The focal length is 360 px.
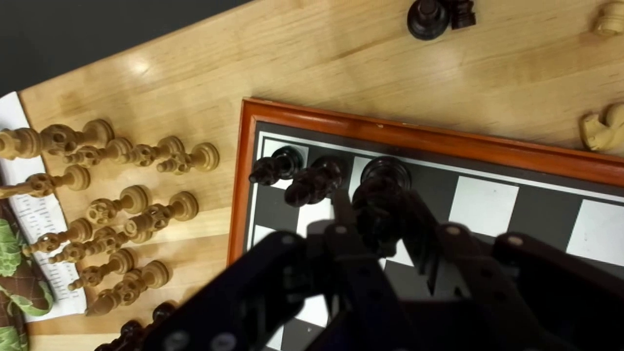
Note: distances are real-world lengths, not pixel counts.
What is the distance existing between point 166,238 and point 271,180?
18.9cm

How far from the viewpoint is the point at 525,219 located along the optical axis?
0.853 ft

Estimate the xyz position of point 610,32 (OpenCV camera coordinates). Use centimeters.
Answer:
(19.5, -9.4, 23.4)

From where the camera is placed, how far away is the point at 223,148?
0.34 metres

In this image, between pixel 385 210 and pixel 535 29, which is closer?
pixel 385 210

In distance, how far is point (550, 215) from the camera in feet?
0.84

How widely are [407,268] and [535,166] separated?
0.400ft

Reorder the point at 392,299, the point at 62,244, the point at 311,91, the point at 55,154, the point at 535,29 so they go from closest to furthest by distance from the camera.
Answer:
the point at 392,299
the point at 535,29
the point at 311,91
the point at 55,154
the point at 62,244

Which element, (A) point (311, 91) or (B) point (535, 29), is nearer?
(B) point (535, 29)

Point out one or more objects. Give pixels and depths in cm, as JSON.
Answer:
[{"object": "red-framed checkered chessboard", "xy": [302, 116], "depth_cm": 30.3}]

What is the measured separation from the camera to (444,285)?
0.12 metres

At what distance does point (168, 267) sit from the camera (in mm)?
392

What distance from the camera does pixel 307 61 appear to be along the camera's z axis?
0.31 metres

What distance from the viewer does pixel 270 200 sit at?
0.32 meters

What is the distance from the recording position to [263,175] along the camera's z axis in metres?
0.25

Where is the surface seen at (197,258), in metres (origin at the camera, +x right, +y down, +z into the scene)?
(-0.121, 0.087, 0.377)

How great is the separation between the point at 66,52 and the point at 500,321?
46.3cm

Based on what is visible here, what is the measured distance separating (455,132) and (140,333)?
351 millimetres
